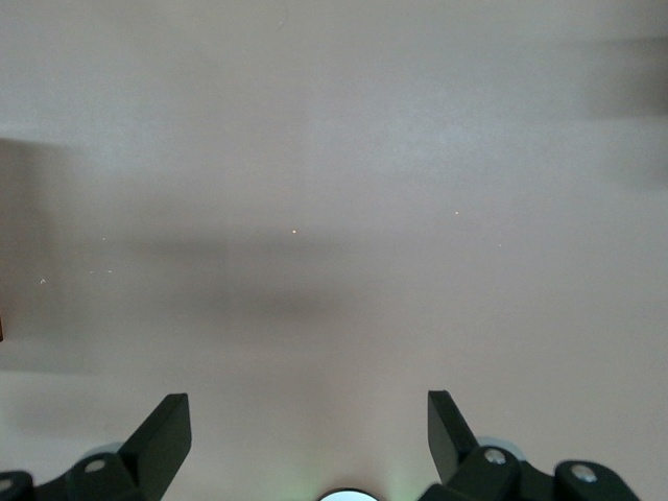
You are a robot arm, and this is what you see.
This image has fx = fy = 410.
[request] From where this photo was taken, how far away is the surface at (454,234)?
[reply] 60.0 cm.
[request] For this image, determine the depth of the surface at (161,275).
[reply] 65.3 cm.
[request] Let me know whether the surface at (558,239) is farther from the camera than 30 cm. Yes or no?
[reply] Yes.
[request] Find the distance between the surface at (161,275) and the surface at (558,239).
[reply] 61.6 cm.
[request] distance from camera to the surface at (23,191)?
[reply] 64.5 cm.
